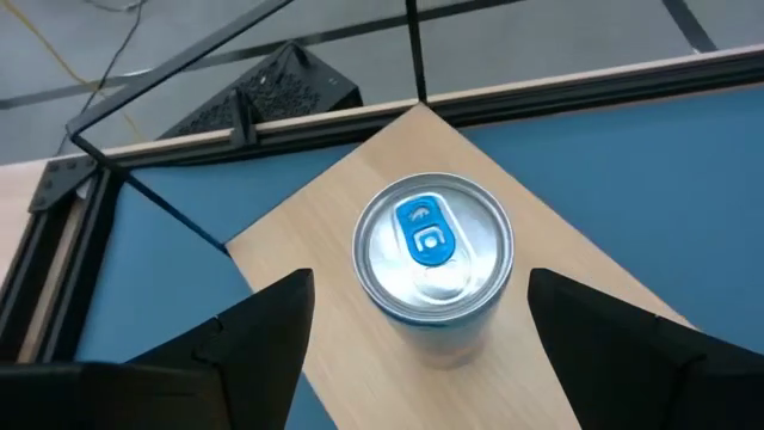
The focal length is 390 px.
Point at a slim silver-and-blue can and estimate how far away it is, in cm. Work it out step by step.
Pixel: (432, 265)
Edges: (384, 312), (502, 207)
Apparent span = sqrt((502 - 384)^2 + (312 - 207)^2) = 158 px
Real span ≈ 5.7 cm
Depth = focal length * real span / apparent span = 390 * 5.7 / 158 = 14.1 cm
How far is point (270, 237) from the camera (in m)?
0.316
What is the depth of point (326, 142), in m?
0.382
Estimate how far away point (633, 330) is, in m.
0.068
